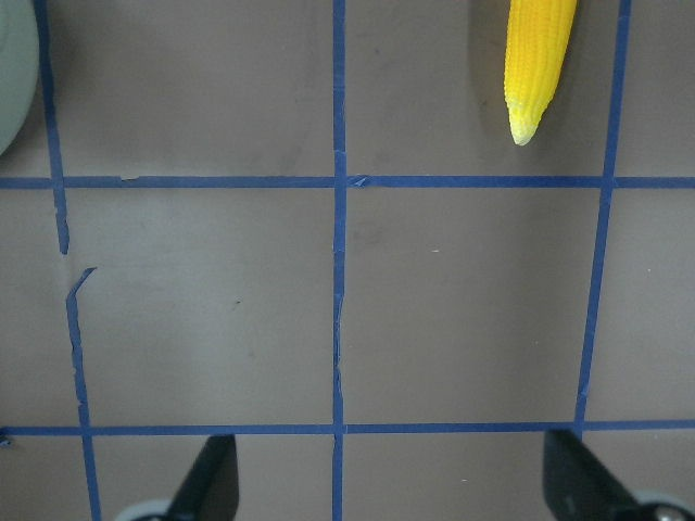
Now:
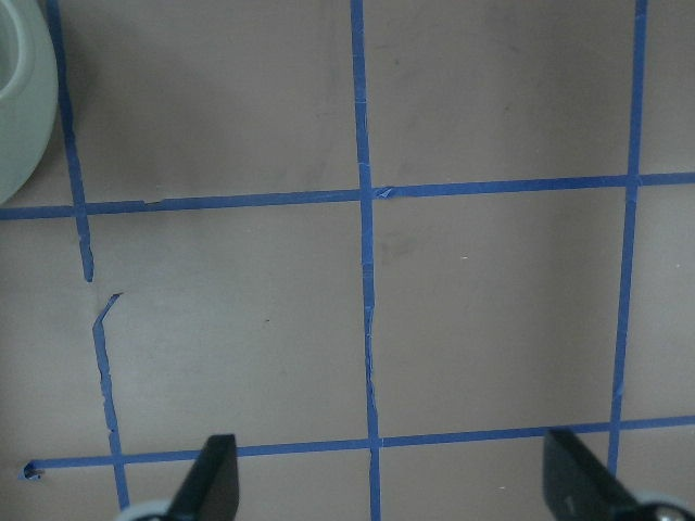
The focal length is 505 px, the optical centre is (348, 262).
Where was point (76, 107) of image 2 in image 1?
[57, 81]
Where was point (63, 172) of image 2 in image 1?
[42, 144]
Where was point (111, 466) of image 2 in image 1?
[79, 437]
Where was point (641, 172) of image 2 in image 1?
[616, 174]
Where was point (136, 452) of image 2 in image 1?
[104, 424]
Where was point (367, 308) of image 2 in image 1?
[337, 295]
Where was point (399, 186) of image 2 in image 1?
[373, 175]
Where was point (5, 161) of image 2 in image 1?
out of view
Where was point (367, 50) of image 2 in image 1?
[347, 38]
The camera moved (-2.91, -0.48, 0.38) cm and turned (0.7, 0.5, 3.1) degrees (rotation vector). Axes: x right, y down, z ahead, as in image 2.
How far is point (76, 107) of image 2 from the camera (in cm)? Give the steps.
Same point in image 1: (57, 81)
Lens distortion: small
Without the rotation = (57, 81) rotated by (-0.7, -0.5, -3.1) degrees = (43, 103)
Disparity in x = 43 - 76 = -33 px
Pixels from centre = 43 - 348 = -305 px
Depth = (focal length × move right - pixels from centre × move ahead) / disparity = (505 × (-2.91) - (-305) × 0.38) / (-33) = (-1469.55 - (-115.9)) / (-33) = -1353.65 / (-33) = 41.0 cm
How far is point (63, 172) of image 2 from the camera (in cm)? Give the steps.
Same point in image 1: (42, 144)
Lens distortion: small
Without the rotation = (42, 144) rotated by (-0.7, -0.5, -3.1) degrees = (31, 167)
Disparity in x = 31 - 63 = -32 px
Pixels from centre = 31 - 348 = -317 px
Depth = (focal length × move right - pixels from centre × move ahead) / disparity = (505 × (-2.91) - (-317) × 0.38) / (-32) = (-1469.55 - (-120.46)) / (-32) = -1349.09 / (-32) = 42.2 cm
